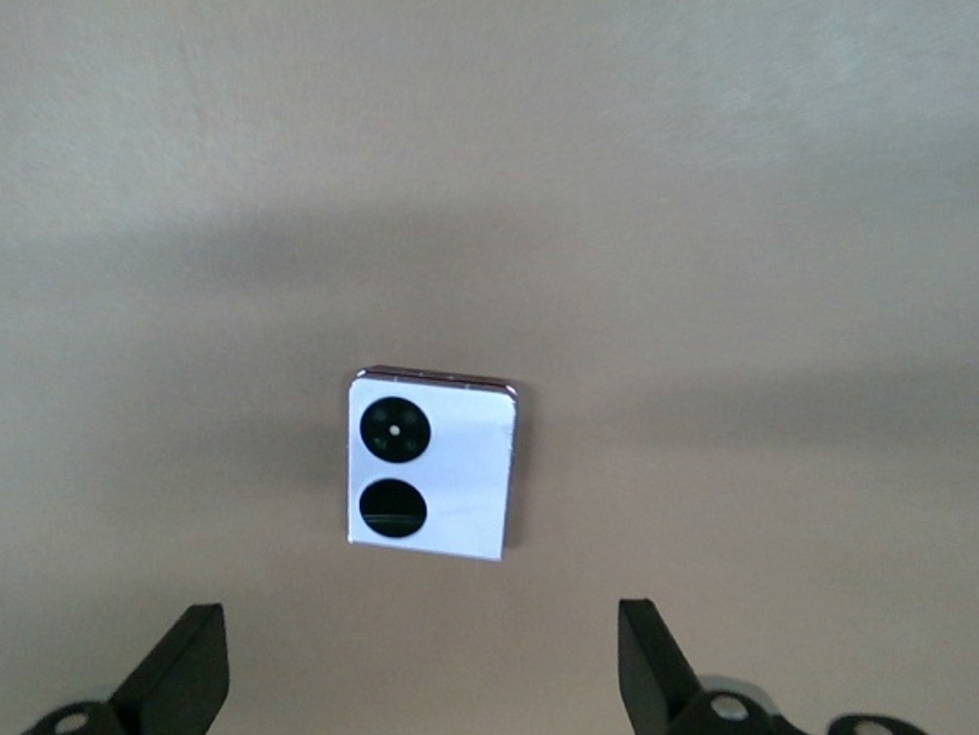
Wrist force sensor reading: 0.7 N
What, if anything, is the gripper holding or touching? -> The gripper isn't holding anything.
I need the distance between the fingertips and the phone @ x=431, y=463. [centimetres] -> 13.1 centimetres
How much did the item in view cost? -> Can't tell from the photo.
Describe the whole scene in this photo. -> A pale, nearly square device with two round black circles on its face, which looks like a folded flip phone, lies on a plain beige-grey surface. Two black gripper fingers are visible at the bottom edge, one on each side. Soft, faint shadows cross the otherwise empty surface.
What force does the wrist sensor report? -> 0.7 N
